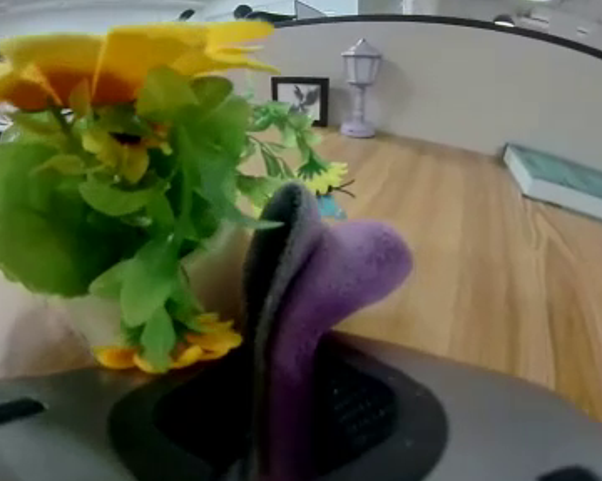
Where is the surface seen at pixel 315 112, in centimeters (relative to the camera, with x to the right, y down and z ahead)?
(3.6, -29.3, 53.2)

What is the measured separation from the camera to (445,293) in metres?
0.176

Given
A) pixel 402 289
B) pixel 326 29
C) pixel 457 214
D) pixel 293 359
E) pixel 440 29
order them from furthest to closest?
1. pixel 326 29
2. pixel 440 29
3. pixel 457 214
4. pixel 402 289
5. pixel 293 359

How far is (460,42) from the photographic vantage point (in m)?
0.333

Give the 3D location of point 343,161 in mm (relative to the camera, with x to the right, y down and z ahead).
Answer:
(67, -122, 374)

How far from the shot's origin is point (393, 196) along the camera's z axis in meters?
0.287

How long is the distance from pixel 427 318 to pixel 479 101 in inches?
17.77

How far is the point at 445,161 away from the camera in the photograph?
0.382m

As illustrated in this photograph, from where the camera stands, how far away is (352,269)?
0.083 meters

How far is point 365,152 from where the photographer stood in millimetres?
403

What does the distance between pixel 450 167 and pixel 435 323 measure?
30.6 cm

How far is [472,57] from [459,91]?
0.068m

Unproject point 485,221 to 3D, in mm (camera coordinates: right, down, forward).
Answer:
(204, -16, 247)

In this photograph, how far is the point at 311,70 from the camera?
19.63 inches

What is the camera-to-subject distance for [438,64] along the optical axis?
1.229 ft

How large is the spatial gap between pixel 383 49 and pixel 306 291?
1.750 feet

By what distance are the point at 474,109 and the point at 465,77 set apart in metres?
0.062

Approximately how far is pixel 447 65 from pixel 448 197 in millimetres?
295

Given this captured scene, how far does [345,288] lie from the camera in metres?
0.083

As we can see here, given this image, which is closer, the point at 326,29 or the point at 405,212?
the point at 405,212

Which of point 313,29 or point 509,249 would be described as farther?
point 313,29

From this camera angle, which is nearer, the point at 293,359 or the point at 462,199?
the point at 293,359

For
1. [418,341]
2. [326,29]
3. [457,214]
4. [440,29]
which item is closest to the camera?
[418,341]
